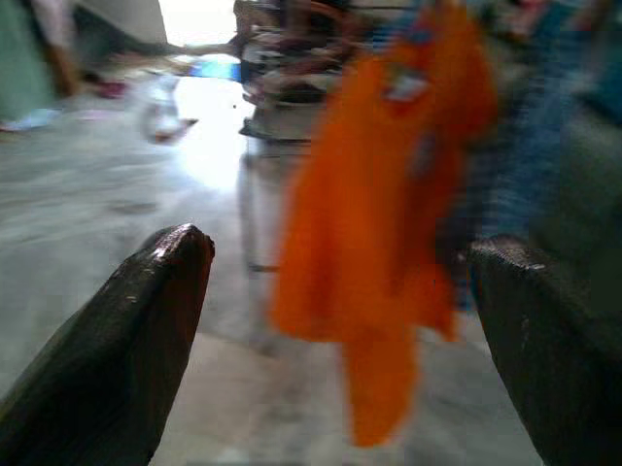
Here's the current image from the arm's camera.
distance from camera to the spot at (159,260)? Answer in a sentence. Answer: From where the picture was taken, the spot at (159,260) is about 3.0 inches away.
Range to the spot at (509,250)? Answer in a sentence. Answer: In camera coordinates, the spot at (509,250) has a depth of 3.4 inches.
Estimate depth: the spot at (192,417). Answer in a sentence. Answer: The estimated depth of the spot at (192,417) from the camera is 32.7 inches.
How much farther off is the spot at (224,320) than the spot at (219,425)? Answer in a sentence. Answer: The front-to-back separation from the spot at (219,425) back to the spot at (224,320) is 7.2 inches.
Would you say the spot at (550,358) lies more than 6 inches from where the camera is? True or false? Answer: False.
Depth of the spot at (544,324) from the viewer? Answer in a sentence. Answer: The depth of the spot at (544,324) is 2.7 inches.
What's the spatial distance between the spot at (219,425) and the spot at (550,358)? Answer in a sentence. Answer: Taking depth into account, the spot at (219,425) and the spot at (550,358) are 34.5 inches apart.
